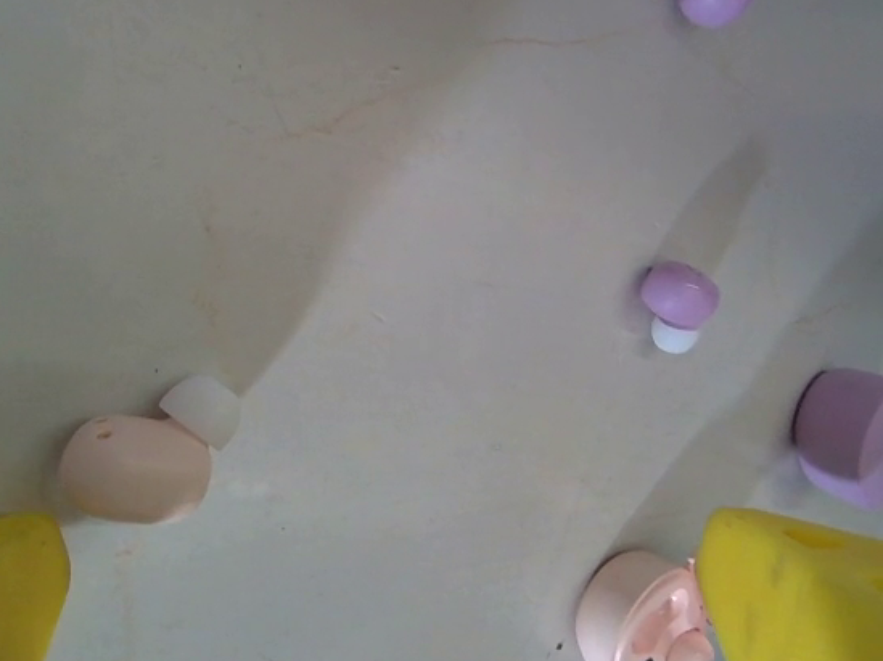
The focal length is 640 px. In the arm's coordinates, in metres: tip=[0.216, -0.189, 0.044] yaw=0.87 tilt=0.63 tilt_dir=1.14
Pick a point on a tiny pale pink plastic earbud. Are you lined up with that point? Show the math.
Tiny pale pink plastic earbud: pixel (131, 468)
Spot straight below the gripper: (287, 460)
Offset right in the picture ≈ -0.029 m
Offset up in the picture ≈ 0.012 m
Picture right, in the arm's axes = (cos(yaw), sin(yaw)) = (cos(0.87), sin(0.87)) = (0.645, 0.764)
Picture up, in the arm's axes = (-sin(yaw), cos(yaw)) = (-0.764, 0.645)
Move = offset right × picture right + offset up × picture up = -0.029 × (0.645, 0.764) + 0.012 × (-0.764, 0.645) = (-0.028, -0.014) m
Goal = tip + move = (0.216, -0.189) + (-0.028, -0.014) = (0.188, -0.203) m
Length of the move = √((-0.028)² + (-0.014)²) = 0.031 m
Lined up (within 0.02 m)? 0.031 ≥ 0.02, so no
